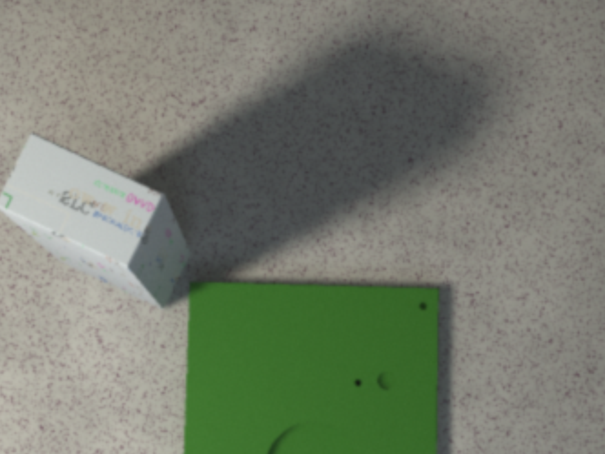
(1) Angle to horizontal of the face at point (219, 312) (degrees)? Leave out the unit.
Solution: 0
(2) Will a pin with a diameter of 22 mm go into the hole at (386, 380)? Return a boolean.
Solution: false
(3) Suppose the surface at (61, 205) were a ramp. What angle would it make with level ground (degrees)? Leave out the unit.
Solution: 0
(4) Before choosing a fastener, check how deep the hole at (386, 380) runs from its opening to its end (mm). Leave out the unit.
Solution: 3
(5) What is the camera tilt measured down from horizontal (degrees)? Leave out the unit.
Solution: 81
